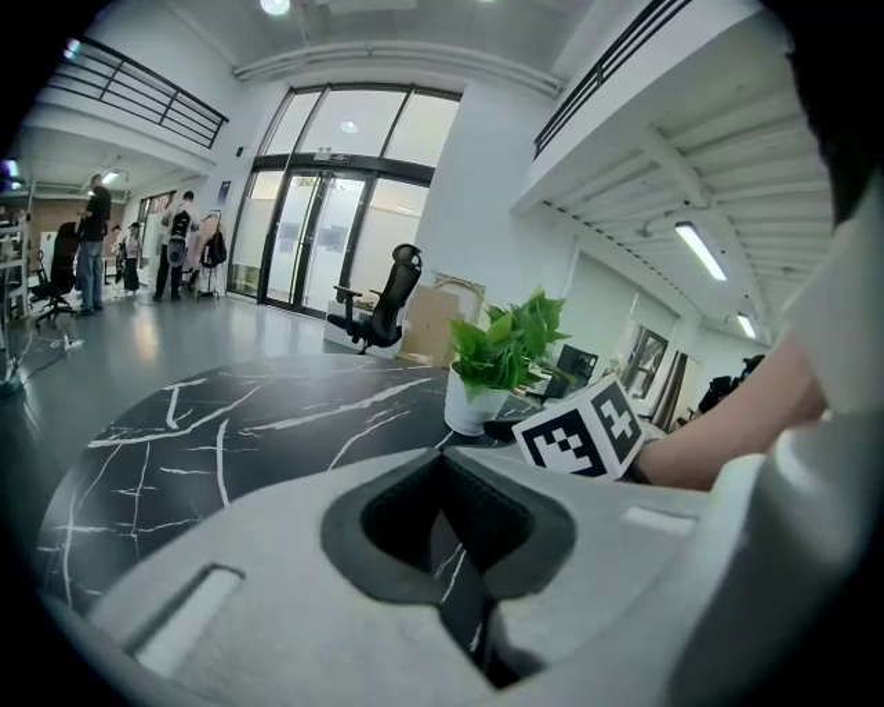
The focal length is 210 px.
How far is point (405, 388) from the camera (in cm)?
42.8
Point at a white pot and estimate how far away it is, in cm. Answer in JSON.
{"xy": [464, 416], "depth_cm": 32.0}
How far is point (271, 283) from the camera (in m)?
2.943
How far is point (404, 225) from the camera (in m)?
2.878
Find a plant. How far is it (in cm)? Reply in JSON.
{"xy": [499, 356], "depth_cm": 29.5}
